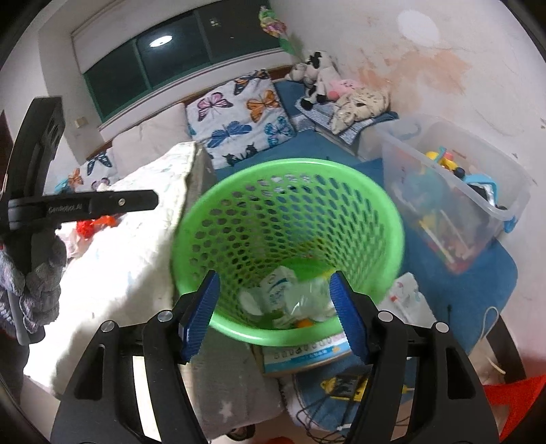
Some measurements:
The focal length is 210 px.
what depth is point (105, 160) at 1026 millimetres
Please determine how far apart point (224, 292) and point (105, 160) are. 1381 millimetres
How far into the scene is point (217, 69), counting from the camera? 1512 millimetres
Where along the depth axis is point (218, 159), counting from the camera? 1130 millimetres
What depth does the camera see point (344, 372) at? 330 millimetres
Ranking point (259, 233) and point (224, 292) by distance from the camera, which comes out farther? point (259, 233)
